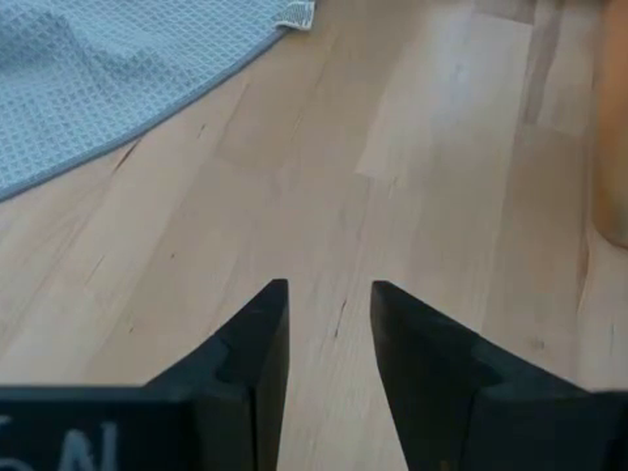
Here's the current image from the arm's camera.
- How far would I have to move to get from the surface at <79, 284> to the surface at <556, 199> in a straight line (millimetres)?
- 301mm.
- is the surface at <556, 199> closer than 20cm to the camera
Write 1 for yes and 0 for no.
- 0
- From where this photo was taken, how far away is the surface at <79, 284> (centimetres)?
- 23.6cm.
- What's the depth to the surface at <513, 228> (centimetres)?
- 27.5cm.
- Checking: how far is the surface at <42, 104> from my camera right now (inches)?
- 11.3in.
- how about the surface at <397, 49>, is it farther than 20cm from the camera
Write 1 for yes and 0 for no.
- 1
